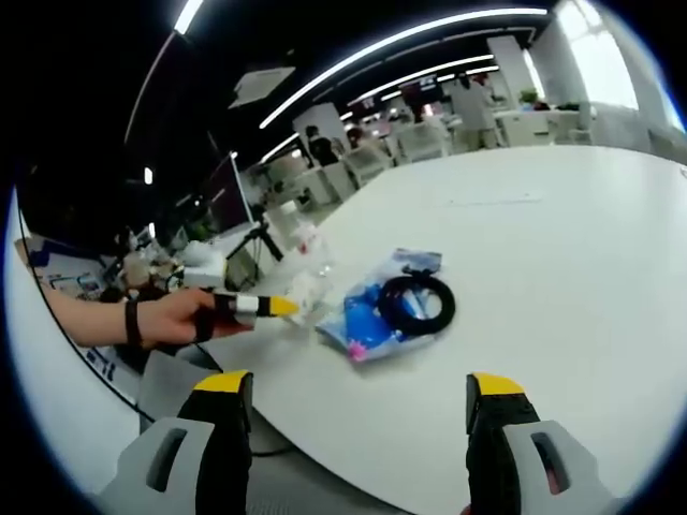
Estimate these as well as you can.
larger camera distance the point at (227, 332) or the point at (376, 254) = point at (376, 254)
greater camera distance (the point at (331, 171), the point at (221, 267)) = point at (331, 171)
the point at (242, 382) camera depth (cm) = 9
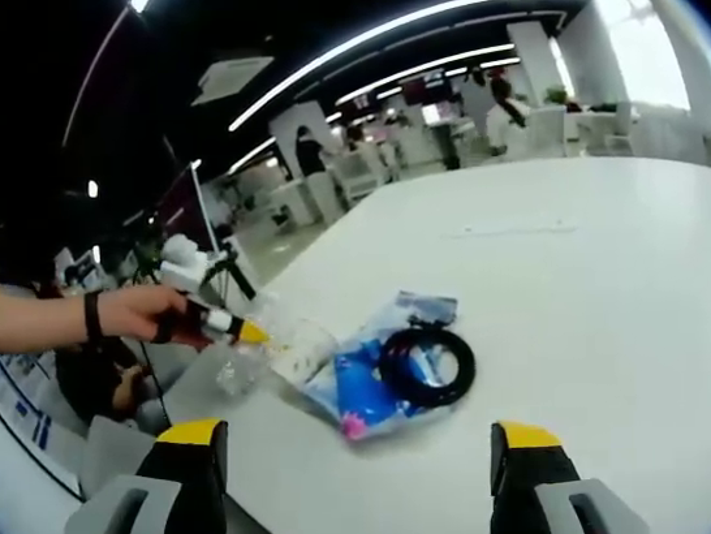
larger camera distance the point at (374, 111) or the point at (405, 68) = point at (405, 68)
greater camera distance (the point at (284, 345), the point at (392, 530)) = point at (284, 345)
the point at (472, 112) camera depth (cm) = 230
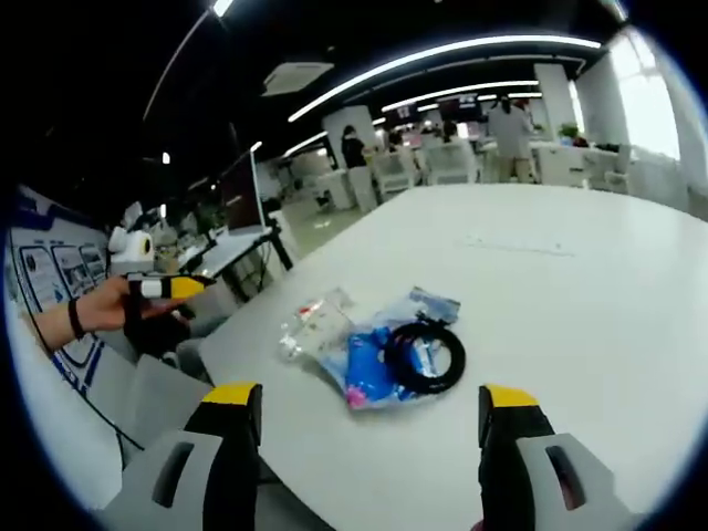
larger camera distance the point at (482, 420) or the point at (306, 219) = point at (306, 219)
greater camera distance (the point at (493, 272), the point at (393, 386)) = point at (493, 272)
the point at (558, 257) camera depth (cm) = 37
